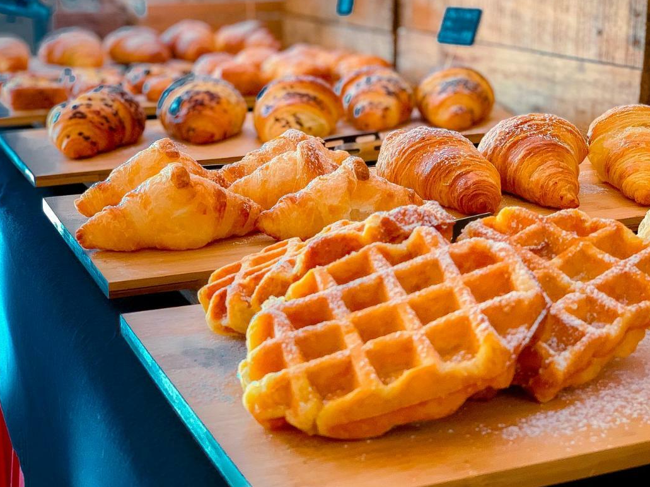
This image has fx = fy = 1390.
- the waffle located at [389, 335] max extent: 15.5 centimeters
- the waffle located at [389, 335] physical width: 9.0 centimeters
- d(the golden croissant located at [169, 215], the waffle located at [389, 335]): 22.4 centimeters
